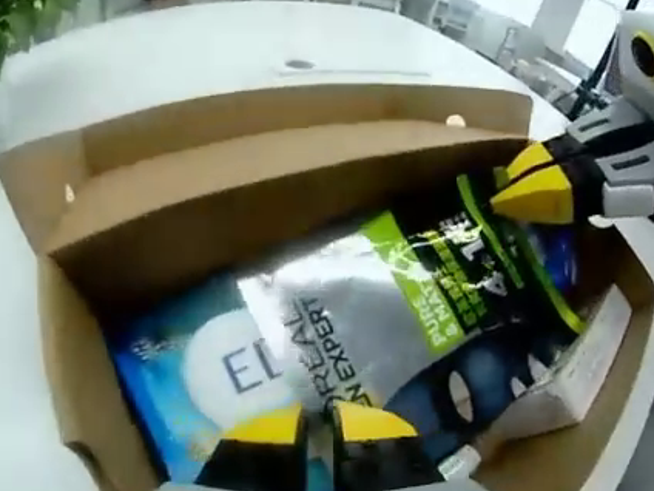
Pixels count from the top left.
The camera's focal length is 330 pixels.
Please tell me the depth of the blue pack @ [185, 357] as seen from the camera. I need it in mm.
Roughly 117 millimeters from the viewpoint.
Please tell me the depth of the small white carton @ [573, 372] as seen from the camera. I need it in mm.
Roughly 113 millimeters from the viewpoint.
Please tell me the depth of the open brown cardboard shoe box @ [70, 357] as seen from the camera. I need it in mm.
Roughly 68 millimeters from the viewpoint.
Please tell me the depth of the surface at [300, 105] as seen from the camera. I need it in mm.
Roughly 262 millimeters from the viewpoint.
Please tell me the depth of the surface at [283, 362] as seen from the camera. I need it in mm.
Roughly 124 millimeters from the viewpoint.
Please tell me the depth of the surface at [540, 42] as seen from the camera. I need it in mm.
Roughly 3143 millimeters from the viewpoint.
